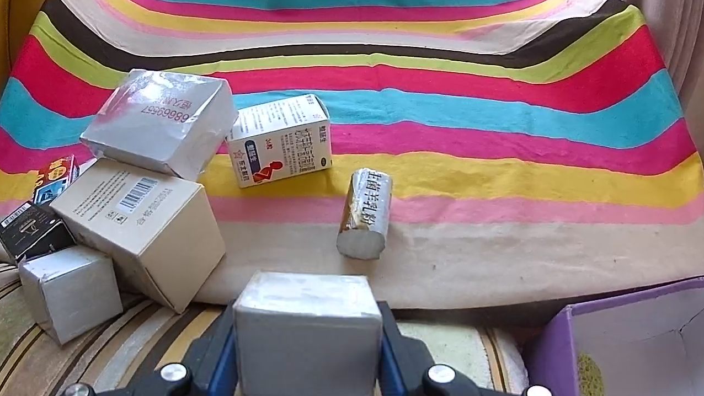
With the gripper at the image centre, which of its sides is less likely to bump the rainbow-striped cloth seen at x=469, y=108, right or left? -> left
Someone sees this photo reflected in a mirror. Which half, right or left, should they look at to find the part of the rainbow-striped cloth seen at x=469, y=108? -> left
